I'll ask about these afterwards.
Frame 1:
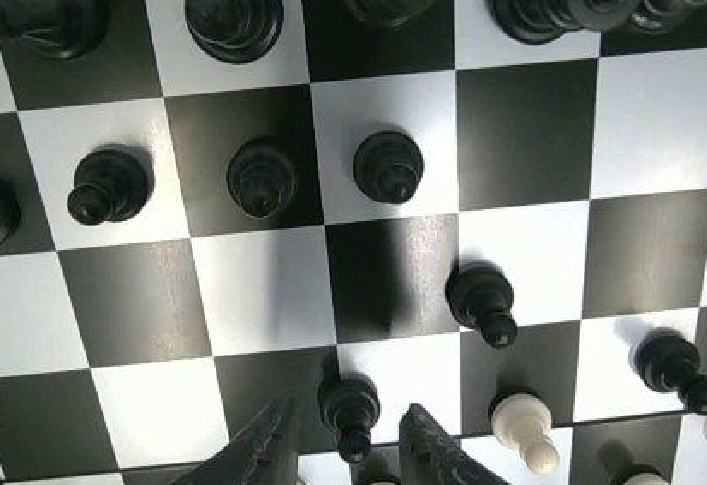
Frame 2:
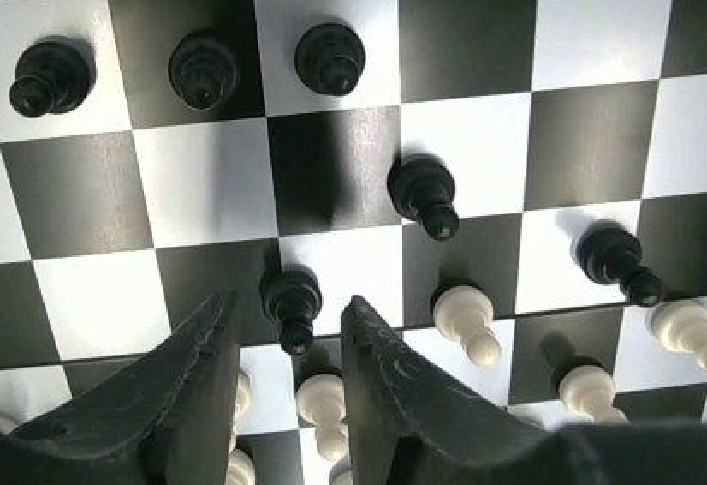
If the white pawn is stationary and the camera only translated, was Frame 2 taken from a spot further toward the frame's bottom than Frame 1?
Yes.
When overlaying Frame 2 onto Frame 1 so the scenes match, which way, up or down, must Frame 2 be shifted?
Down.
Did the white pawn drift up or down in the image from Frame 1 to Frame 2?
Up.
